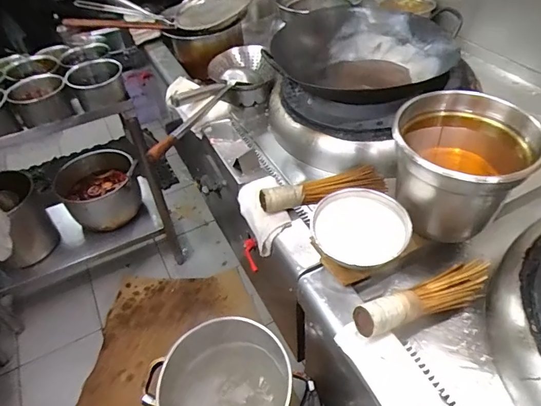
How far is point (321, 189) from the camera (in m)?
0.821
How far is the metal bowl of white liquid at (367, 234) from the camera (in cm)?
71.7
